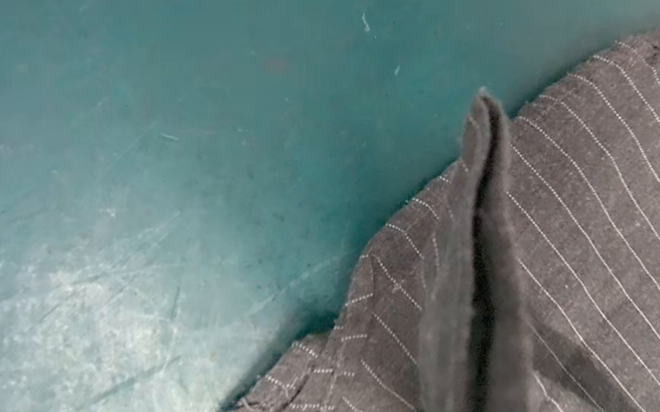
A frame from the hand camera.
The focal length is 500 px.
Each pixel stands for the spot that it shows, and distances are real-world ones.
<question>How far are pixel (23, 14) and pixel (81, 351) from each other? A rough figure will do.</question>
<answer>~4 in</answer>
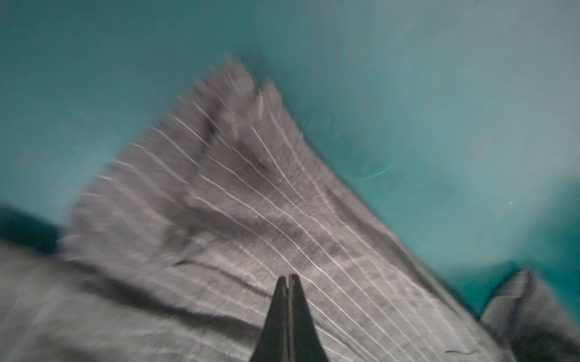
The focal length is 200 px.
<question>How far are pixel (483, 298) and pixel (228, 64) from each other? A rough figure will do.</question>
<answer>~14 in</answer>
